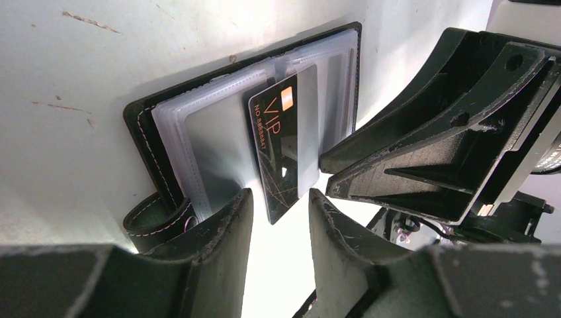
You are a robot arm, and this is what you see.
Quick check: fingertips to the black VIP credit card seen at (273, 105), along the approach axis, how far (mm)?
32
